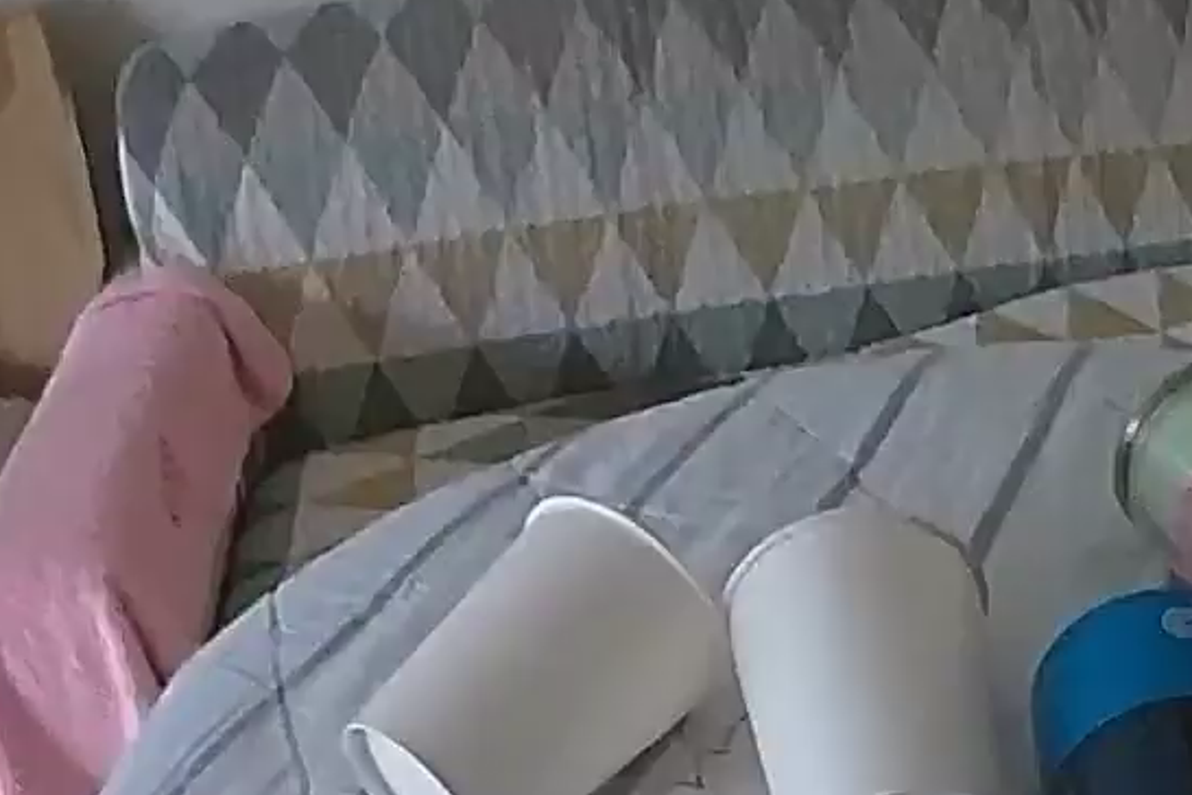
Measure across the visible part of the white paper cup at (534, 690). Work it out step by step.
Physical size ~ 6.1 cm
Edges: (446, 615), (625, 768)
Size in the image = sqrt((625 - 446)**2 + (768 - 615)**2) = 235 px
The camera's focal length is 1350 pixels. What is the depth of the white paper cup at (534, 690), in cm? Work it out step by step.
Distance from the camera = focal length * physical size / size in the image = 1350 * 6.1 / 235 = 35.0 cm
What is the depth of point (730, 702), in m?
0.392
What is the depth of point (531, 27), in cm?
132.4
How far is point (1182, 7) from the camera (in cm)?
144.2
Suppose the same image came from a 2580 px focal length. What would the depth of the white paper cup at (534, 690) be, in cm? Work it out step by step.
Distance from the camera = focal length * physical size / size in the image = 2580 * 6.1 / 235 = 67.0 cm
